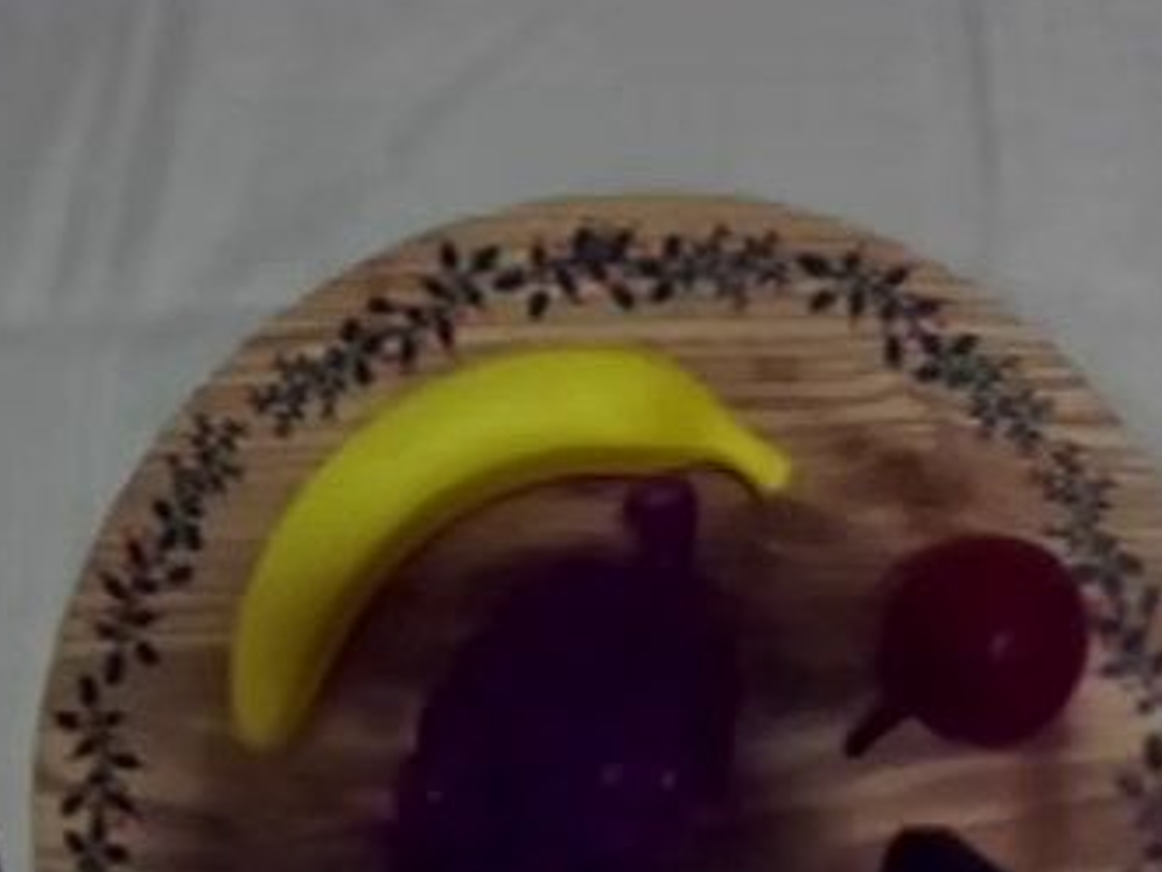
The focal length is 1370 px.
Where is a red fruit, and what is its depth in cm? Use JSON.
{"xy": [981, 628], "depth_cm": 27.7}
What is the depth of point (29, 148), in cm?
40.5
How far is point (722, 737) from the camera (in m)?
0.294
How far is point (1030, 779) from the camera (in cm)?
30.5
